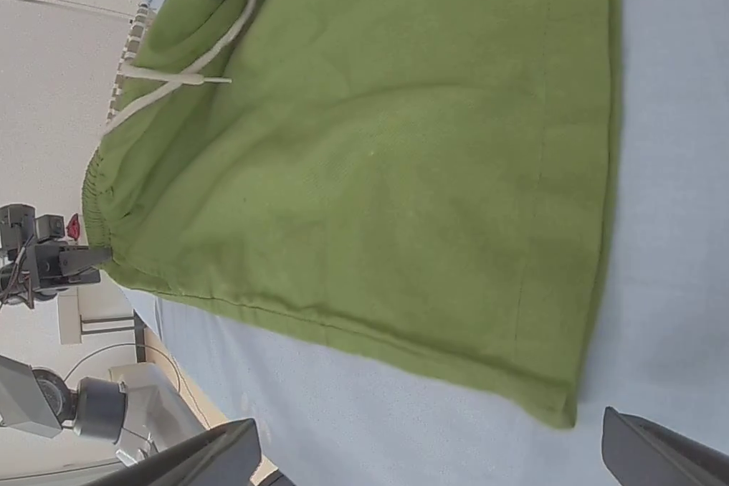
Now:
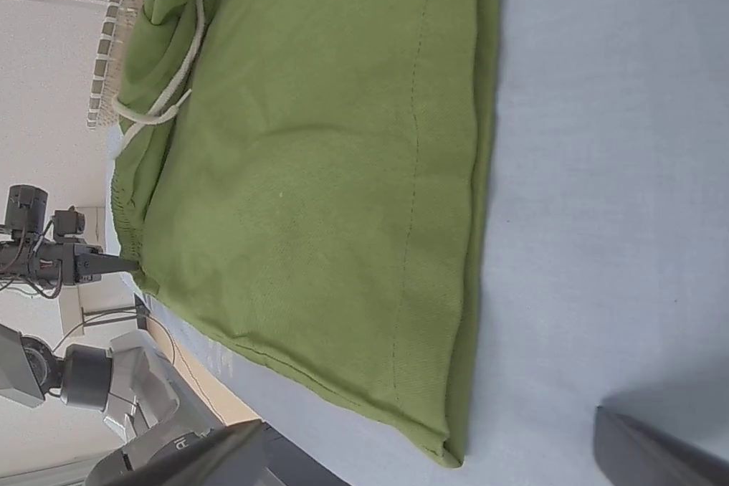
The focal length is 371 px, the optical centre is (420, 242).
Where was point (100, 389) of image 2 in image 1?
[113, 423]
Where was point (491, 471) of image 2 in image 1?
out of view
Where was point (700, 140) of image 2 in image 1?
[713, 356]
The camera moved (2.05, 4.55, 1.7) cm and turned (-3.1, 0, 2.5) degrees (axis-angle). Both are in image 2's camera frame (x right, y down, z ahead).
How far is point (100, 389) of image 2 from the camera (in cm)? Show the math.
In image 1: (113, 423)
Lens distortion: too large to triangulate
Depth ≈ 37.8 cm
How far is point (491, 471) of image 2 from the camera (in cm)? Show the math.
In image 1: out of view, so can't triangulate
Depth ≈ 10.7 cm
